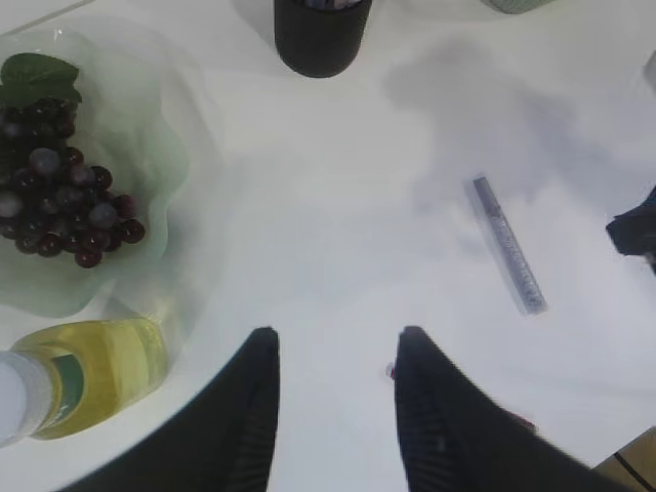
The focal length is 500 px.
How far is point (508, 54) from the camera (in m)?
0.49
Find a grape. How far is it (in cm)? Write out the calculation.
Location: (104, 215)
Opposite edges: (93, 226), (112, 207)
Apparent size = √((112 - 93)² + (226 - 207)²) = 27 px
Real size ≈ 1.8 cm
Distance = focal length × real size / apparent size = 500 × 1.8 / 27 = 33.3 cm
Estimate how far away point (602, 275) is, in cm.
45.9
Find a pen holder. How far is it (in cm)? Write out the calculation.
Location: (318, 41)
Opposite edges: (276, 38), (361, 38)
Apparent size = 361 - 276 = 85 px
Real size ≈ 7.5 cm
Distance = focal length × real size / apparent size = 500 × 7.5 / 85 = 44.1 cm
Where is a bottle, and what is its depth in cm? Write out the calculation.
Location: (69, 376)
Opposite edges: (72, 324), (88, 426)
Apparent size = √((88 - 72)² + (426 - 324)²) = 103 px
Real size ≈ 5.7 cm
Distance = focal length × real size / apparent size = 500 × 5.7 / 103 = 27.7 cm
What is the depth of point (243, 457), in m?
0.08
